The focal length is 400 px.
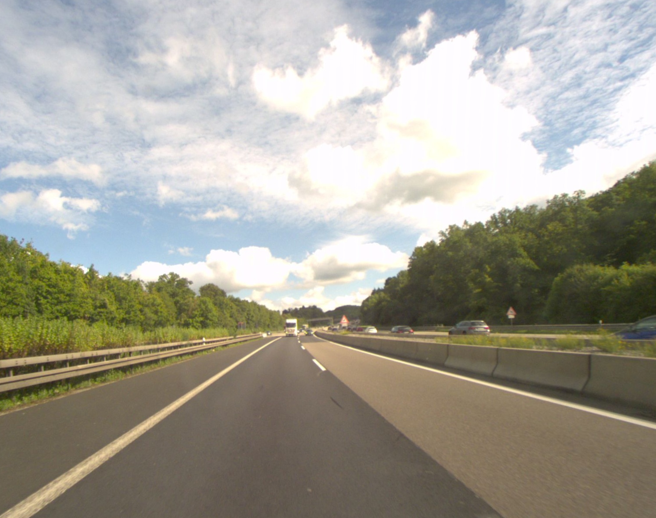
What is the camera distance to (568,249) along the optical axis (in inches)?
3195

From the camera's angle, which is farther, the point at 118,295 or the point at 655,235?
the point at 655,235

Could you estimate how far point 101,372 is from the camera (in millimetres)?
12590

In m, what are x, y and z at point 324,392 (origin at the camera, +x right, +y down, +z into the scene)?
(-0.13, 3.62, 10.35)

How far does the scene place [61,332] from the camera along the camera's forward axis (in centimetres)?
1093

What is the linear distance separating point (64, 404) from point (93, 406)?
3.33ft

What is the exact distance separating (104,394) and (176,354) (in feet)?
39.5

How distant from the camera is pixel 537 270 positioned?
86.1 meters

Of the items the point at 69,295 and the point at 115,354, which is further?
the point at 69,295

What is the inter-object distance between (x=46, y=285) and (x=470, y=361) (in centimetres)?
4375

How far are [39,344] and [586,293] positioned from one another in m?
55.8

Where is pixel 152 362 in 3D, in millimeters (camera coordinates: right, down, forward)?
(-9127, 5269, 18983)

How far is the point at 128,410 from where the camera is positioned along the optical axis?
26.3ft

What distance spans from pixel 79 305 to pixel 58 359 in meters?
39.8

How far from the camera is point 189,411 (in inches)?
308

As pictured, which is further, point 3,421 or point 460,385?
point 460,385

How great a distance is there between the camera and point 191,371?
16263 millimetres

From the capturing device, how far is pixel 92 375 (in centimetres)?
1197

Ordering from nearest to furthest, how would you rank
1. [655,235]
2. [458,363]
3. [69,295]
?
[458,363]
[69,295]
[655,235]

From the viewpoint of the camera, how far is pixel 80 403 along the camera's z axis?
889 cm

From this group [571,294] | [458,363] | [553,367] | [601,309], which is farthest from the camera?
[571,294]

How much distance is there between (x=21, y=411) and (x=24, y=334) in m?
2.07

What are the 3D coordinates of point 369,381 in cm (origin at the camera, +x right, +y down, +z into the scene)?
(126, 384, 1212)
